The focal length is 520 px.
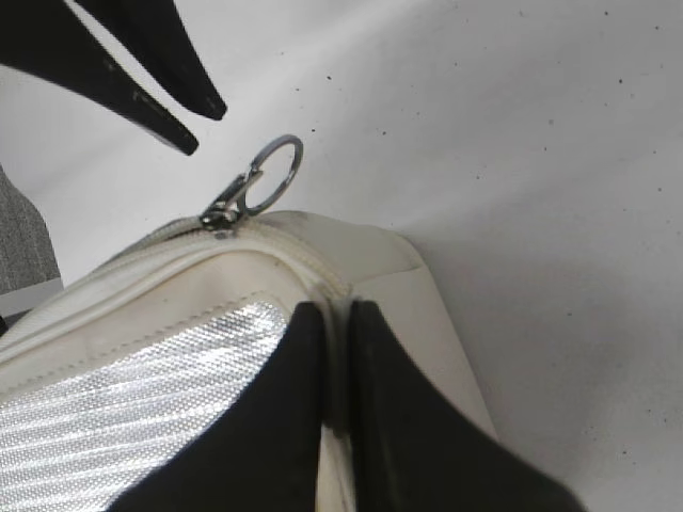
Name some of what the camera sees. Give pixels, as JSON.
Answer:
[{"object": "zipper", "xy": [320, 273]}]

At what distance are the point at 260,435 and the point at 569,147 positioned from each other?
0.195 meters

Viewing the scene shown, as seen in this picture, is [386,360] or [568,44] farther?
[568,44]

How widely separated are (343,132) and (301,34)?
0.184 ft

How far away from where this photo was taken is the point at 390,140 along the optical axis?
0.820ft

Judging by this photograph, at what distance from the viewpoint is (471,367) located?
235mm

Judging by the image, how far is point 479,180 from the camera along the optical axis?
23.5 cm

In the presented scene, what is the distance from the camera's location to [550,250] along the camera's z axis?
224 millimetres

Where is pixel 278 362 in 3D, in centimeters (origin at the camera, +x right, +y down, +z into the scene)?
(-1.1, 2.2, 9.1)

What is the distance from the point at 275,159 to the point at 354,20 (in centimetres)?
7.9

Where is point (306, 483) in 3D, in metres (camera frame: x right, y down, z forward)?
(-0.004, 0.029, 0.062)

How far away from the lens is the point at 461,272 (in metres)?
0.237

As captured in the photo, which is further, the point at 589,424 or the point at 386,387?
the point at 589,424

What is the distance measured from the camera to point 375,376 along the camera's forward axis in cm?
8.6

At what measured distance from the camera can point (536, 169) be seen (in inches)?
8.91

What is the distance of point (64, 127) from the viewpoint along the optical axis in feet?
1.071

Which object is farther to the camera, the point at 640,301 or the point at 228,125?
the point at 228,125

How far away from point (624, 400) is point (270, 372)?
0.599 feet
